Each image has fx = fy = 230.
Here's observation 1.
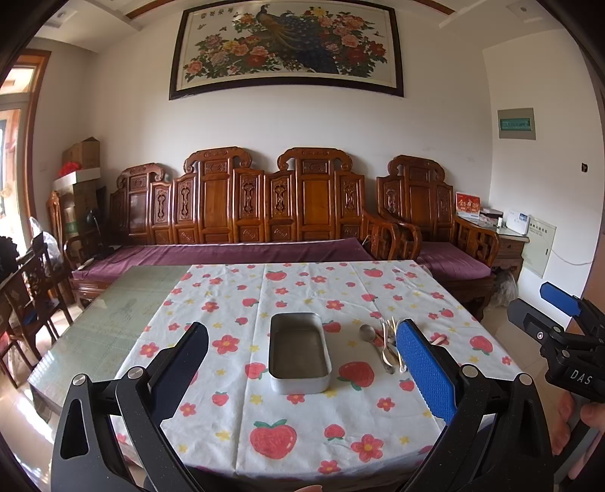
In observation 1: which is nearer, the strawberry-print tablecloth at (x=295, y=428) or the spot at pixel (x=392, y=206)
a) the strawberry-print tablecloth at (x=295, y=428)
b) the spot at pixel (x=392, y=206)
a

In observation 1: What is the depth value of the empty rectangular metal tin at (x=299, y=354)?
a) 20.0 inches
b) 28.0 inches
a

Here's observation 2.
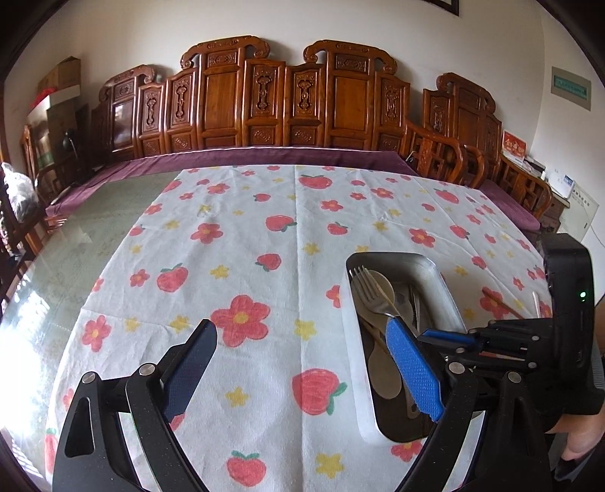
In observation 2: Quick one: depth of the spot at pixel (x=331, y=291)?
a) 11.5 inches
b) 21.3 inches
a

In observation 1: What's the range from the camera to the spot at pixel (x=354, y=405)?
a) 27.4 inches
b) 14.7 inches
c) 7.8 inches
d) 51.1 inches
b

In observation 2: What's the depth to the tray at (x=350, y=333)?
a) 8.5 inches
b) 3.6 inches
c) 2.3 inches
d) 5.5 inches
a

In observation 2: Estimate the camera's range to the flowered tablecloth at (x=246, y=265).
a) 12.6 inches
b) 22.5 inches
a

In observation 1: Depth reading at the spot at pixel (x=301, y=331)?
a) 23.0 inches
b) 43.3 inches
a

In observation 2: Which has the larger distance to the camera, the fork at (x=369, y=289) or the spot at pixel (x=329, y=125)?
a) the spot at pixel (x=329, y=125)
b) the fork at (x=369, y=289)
a

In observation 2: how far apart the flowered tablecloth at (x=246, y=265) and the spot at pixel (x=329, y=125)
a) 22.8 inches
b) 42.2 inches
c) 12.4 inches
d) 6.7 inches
b

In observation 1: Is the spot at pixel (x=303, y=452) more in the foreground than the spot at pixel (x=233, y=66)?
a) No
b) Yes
b

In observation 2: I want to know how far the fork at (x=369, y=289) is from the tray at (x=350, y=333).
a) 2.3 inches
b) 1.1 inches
a

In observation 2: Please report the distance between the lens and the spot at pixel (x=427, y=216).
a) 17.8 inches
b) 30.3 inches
a

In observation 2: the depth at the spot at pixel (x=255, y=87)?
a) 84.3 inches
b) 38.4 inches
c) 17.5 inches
b

